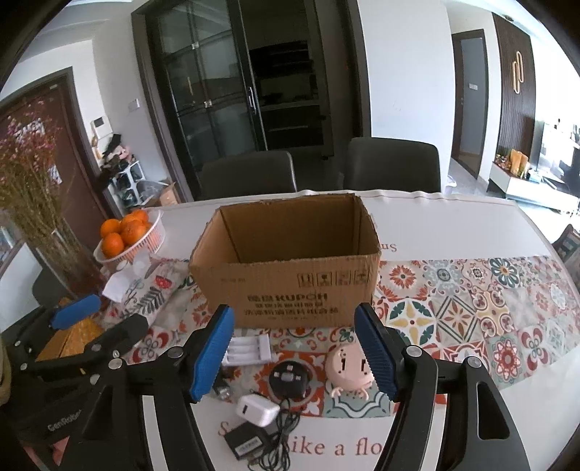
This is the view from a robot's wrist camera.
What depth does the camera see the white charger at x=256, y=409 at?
From the lens, the white charger at x=256, y=409 is about 0.210 meters away.
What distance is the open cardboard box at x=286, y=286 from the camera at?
The open cardboard box at x=286, y=286 is at a depth of 0.261 meters.
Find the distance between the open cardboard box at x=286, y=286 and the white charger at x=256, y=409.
The open cardboard box at x=286, y=286 and the white charger at x=256, y=409 are 0.157 meters apart.
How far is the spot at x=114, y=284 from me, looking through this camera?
The spot at x=114, y=284 appears at a camera distance of 0.322 meters.
